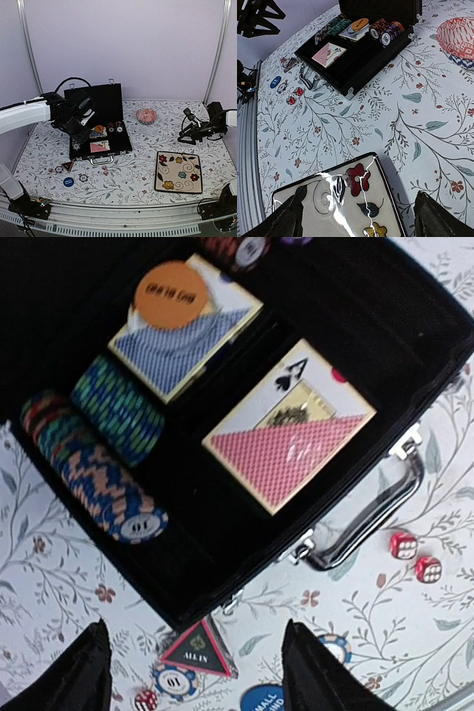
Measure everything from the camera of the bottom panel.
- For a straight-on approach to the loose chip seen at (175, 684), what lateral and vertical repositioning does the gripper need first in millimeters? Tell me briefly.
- 17mm left and 185mm down.
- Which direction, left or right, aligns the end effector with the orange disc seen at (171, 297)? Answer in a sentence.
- Pretty sure it's left.
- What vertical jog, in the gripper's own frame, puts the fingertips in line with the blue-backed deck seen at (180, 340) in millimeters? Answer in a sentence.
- Offset is 73mm up.
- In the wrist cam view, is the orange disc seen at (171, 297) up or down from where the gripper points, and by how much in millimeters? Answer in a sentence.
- The orange disc seen at (171, 297) is 102mm up.
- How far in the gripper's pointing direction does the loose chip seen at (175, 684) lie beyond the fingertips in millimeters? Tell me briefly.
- 82mm ahead.
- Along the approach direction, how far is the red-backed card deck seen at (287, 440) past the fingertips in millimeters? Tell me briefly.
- The red-backed card deck seen at (287, 440): 122mm.
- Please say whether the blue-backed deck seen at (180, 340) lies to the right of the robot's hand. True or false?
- false
